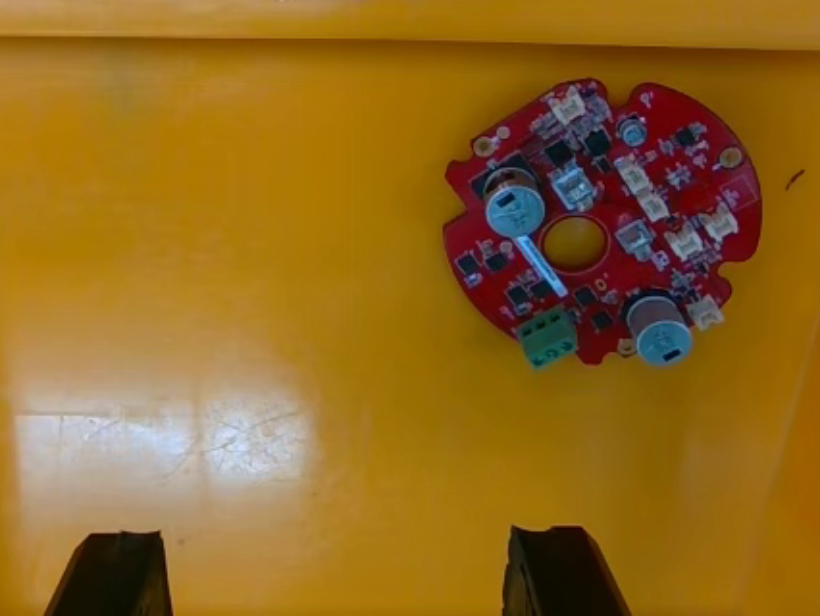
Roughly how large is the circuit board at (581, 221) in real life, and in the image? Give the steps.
True size ≈ 9.0 cm
Endpoints: (447, 224), (760, 219)
Size in pixels = √((760 − 447)² + (224 − 219)²) = 313 px
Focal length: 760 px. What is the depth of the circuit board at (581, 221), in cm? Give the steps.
Depth = focal length × true size ÷ size in pixels = 760 × 9.0 ÷ 313 = 21.9 cm
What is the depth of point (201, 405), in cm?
25.8
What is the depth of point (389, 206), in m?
0.23
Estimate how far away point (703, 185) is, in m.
0.21
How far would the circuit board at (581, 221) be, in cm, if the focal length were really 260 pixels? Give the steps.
Depth = focal length × true size ÷ size in pixels = 260 × 9.0 ÷ 313 = 7.5 cm
